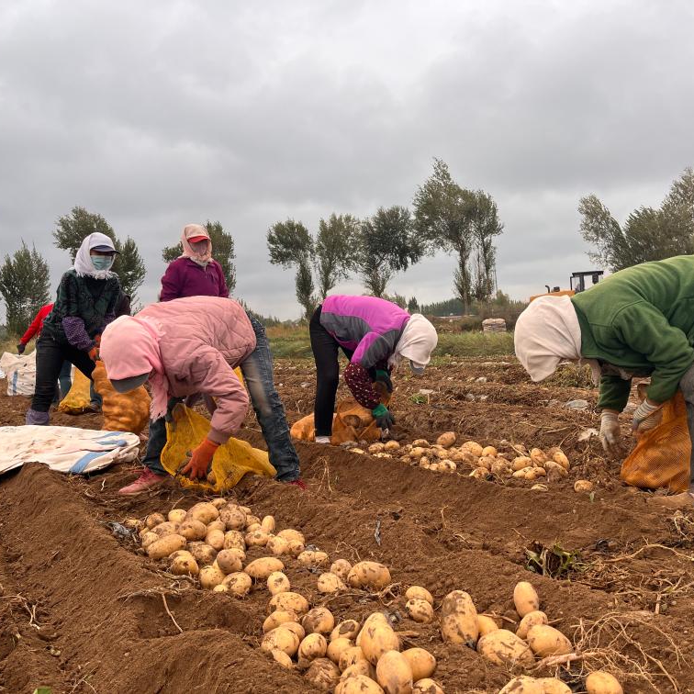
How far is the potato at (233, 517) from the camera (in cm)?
308.6
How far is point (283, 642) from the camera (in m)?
1.961
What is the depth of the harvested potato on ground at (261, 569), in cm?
255.7
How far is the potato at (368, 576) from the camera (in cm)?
234.2
